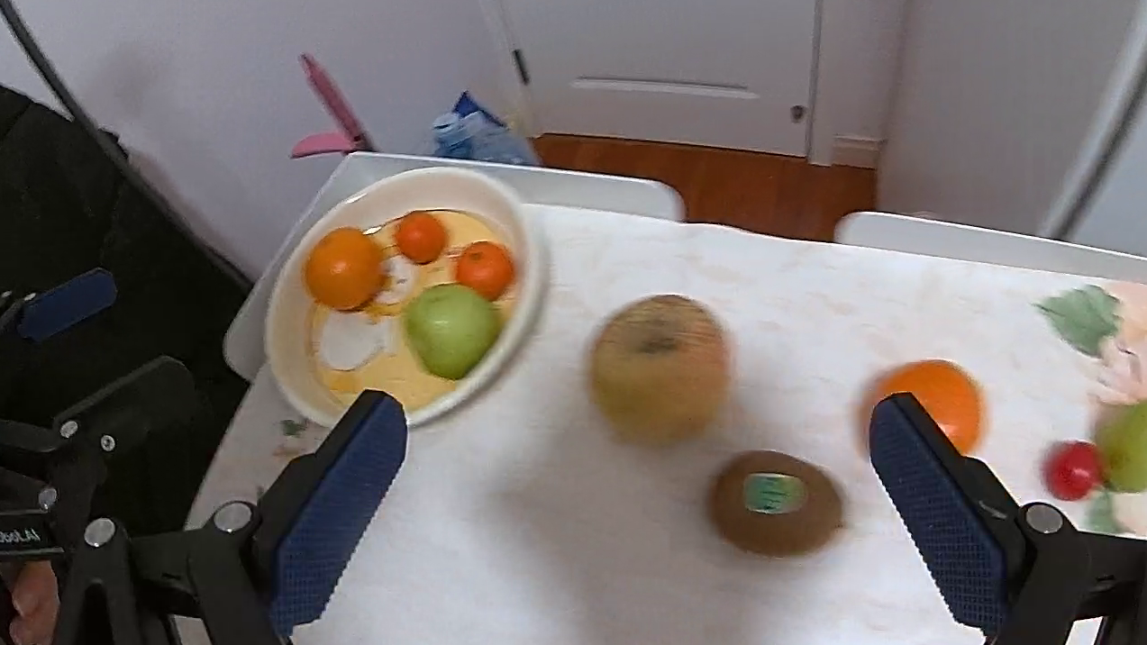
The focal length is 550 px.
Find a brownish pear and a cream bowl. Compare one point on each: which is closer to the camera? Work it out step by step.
Brownish pear: pixel (659, 371), depth ≈ 23.5 cm
Cream bowl: pixel (524, 213), depth ≈ 34.0 cm
Depths: 23.5 < 34.0
Answer: brownish pear
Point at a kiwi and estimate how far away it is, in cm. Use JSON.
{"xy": [777, 502], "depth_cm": 21.1}
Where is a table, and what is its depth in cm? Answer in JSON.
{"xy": [948, 227], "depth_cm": 28.6}
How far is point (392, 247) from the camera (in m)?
0.38
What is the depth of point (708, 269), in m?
0.33
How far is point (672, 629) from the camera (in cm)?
21.0
